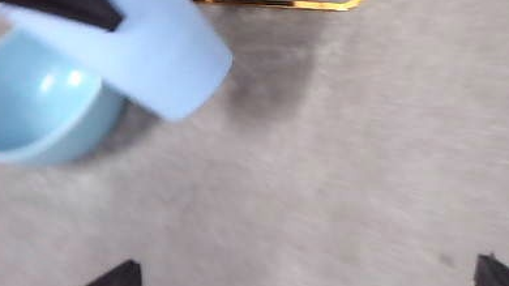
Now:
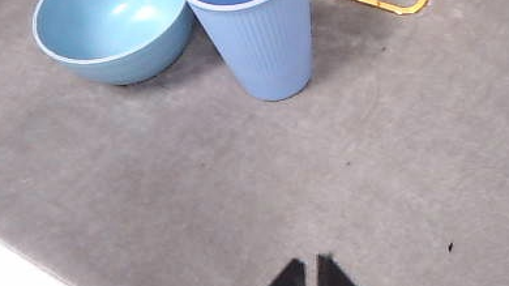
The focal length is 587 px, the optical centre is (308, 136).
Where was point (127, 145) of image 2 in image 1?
[89, 225]
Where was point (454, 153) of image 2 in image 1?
[430, 152]
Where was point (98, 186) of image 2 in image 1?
[68, 277]
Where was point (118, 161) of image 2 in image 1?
[83, 245]
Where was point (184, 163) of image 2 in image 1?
[151, 231]
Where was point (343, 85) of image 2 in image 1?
[298, 104]
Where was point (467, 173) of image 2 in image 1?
[448, 171]
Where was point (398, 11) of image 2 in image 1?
[339, 7]
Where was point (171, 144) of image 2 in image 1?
[133, 213]
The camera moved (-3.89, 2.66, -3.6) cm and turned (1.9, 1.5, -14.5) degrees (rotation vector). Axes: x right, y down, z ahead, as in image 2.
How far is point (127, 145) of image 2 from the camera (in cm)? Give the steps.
Same point in image 1: (89, 225)
Lens distortion: small
Corrected for the turn = (89, 225) rotated by (-1.9, -1.5, 14.5) degrees = (52, 185)
Shift in x = 52 − 127 = -75 px
Pixels from centre = 52 − 308 = -256 px
Depth = (focal length × move right − pixels from centre × move ahead) ÷ shift = (587 × (-3.89) − (-256) × (-3.6)) ÷ (-75) = (-2283.43 − 921.6) ÷ (-75) = -3205.03 ÷ (-75) = 42.7 cm
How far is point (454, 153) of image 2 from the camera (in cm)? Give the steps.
Same point in image 1: (430, 152)
Lens distortion: small
Corrected for the turn = (430, 152) rotated by (-1.9, -1.5, 14.5) degrees = (404, 199)
Shift in x = 404 − 454 = -50 px
Pixels from centre = 404 − 308 = 96 px
Depth = (focal length × move right − pixels from centre × move ahead) ÷ shift = (587 × (-3.89) − 96 × (-3.6)) ÷ (-50) = (-2283.43 − (-345.6)) ÷ (-50) = -1937.83 ÷ (-50) = 38.8 cm
